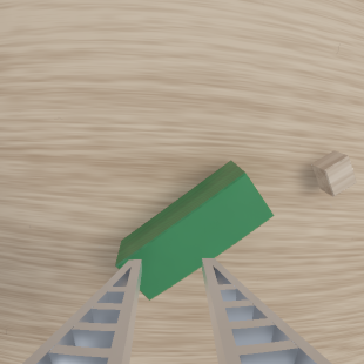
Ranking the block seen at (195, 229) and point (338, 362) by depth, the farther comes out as point (338, 362).
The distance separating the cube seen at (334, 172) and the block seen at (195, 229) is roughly 3 inches.
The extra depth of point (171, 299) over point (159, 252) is 2 inches.
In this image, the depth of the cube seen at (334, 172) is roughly 7 inches.
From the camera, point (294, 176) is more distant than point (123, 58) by 1 inch.
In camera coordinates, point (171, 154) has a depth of 7 inches.
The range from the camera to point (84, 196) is 7 inches.
